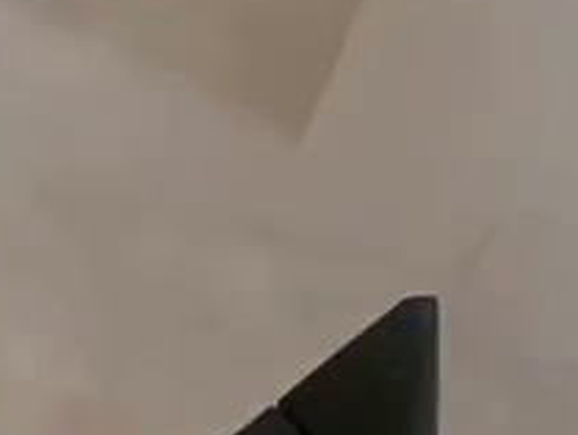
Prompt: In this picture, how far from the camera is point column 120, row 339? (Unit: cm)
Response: 21.3 cm

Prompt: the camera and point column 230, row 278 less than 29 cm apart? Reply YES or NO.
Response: YES

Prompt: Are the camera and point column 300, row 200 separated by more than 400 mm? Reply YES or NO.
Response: NO

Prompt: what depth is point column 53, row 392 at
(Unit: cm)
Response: 21.9 cm

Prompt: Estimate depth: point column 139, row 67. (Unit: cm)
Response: 19.1 cm

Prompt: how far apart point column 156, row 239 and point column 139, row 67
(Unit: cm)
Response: 3.8 cm

